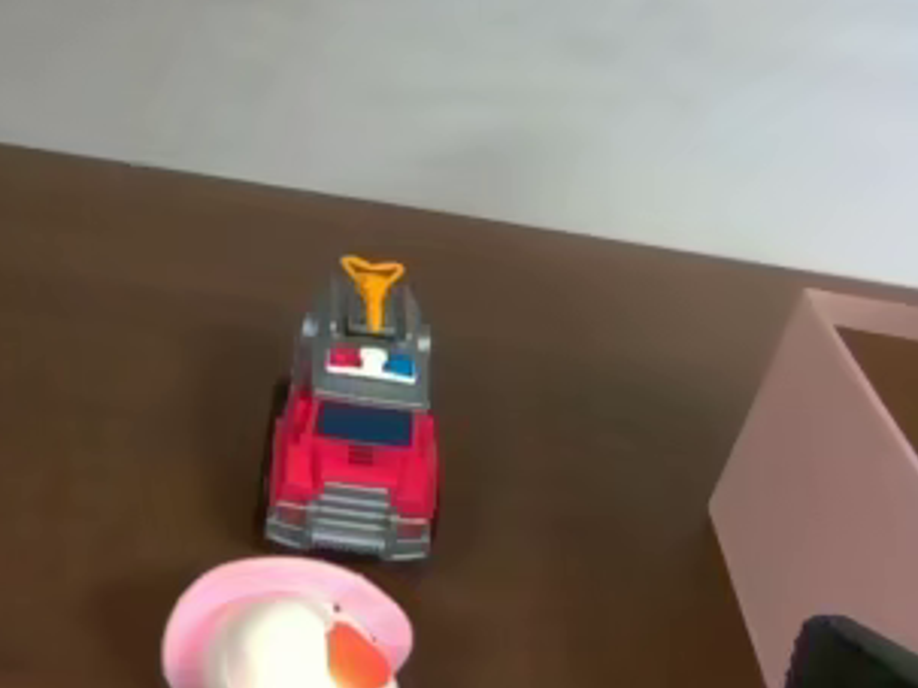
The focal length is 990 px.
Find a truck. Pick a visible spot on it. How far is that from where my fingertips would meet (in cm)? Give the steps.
Where the fingertips would meet: pixel (316, 674), depth ≈ 9.5 cm
Truck: pixel (355, 431), depth ≈ 32.2 cm
Forward = object depth - fingertip depth = 32.2 - 9.5 = 22.7 cm
Right of the fingertips ≈ 1.1 cm
Down from the fingertips ≈ 0.1 cm
Straight-line distance = √(forward² + right² + down²) = √(22.7² + 1.1² + 0.1²) = 22.7 cm
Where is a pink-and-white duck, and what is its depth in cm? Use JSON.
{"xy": [286, 637], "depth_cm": 23.9}
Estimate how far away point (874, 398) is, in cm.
29.1
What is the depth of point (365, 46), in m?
0.575
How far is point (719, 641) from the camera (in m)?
0.333
